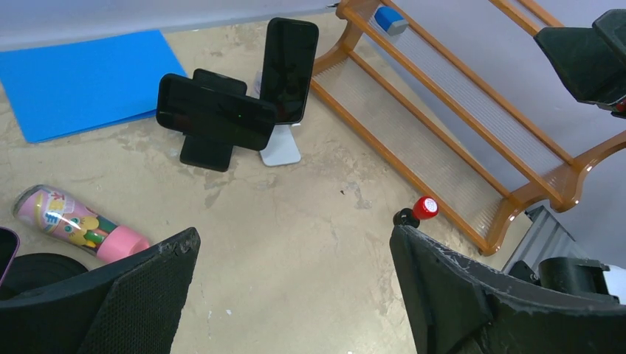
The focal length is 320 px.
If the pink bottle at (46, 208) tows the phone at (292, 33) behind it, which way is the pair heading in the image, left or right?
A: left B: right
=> A
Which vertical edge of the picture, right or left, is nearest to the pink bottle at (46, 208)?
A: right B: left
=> B
